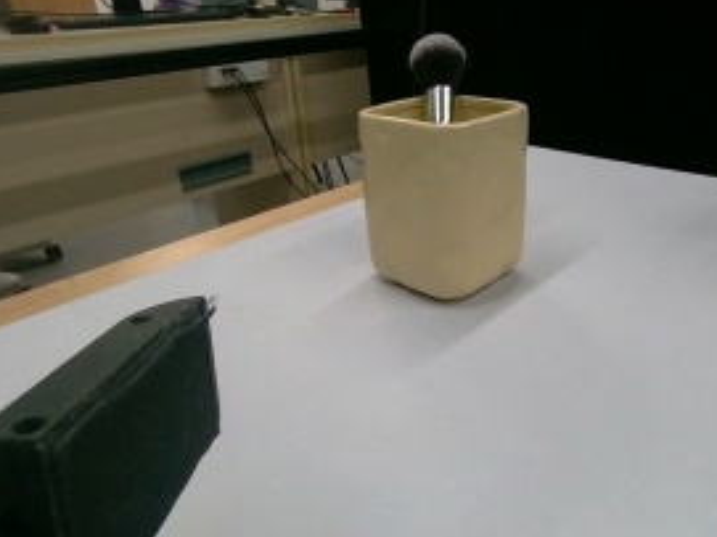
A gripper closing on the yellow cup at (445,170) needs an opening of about 9.9 cm.
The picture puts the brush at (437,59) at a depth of 36.4 cm.
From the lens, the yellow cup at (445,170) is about 31.4 cm away.
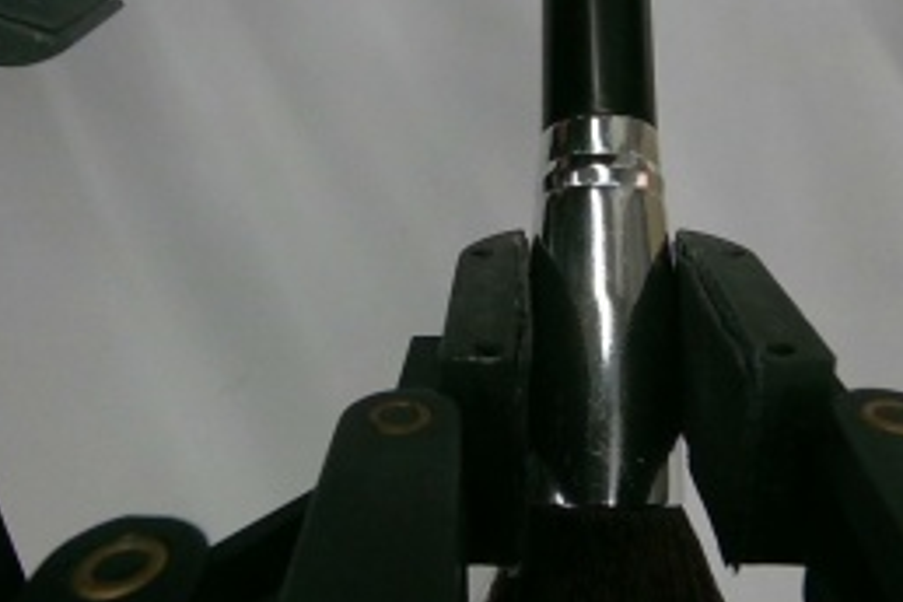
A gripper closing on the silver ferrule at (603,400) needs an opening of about 1.5 cm.
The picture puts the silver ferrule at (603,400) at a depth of 7.9 cm.
